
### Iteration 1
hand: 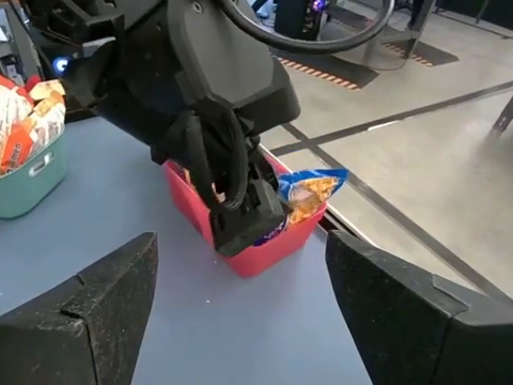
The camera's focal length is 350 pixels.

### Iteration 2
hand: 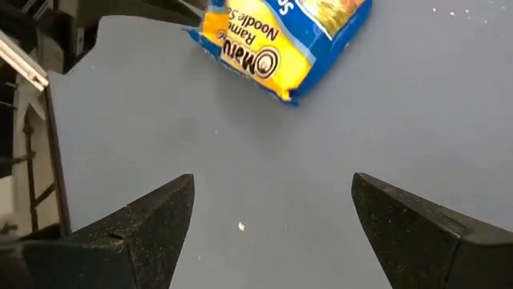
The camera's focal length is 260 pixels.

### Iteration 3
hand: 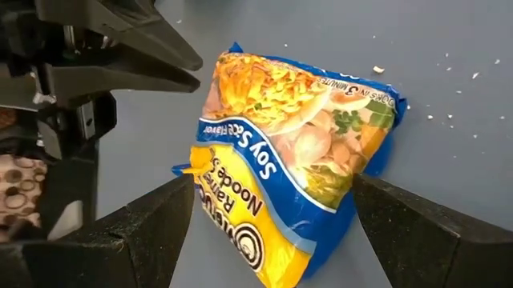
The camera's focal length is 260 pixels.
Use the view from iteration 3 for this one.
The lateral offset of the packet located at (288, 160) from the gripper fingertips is 0.005 m right.
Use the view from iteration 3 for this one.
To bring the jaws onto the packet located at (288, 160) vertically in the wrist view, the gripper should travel 0.006 m up.
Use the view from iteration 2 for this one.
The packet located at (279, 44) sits 0.107 m from the gripper's fingertips.
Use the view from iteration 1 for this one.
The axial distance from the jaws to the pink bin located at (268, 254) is 0.242 m.
